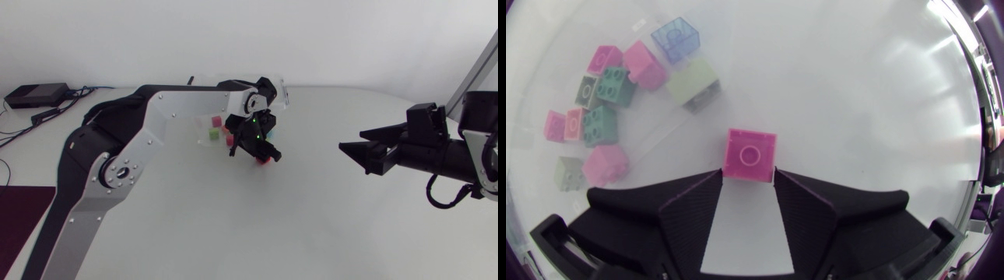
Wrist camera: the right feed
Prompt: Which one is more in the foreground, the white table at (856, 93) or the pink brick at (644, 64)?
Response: The pink brick.

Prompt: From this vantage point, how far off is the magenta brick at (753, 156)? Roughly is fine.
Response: 11 cm.

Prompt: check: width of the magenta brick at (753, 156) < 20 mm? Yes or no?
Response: No.

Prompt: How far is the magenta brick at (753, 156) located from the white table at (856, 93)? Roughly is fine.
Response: 11 cm.

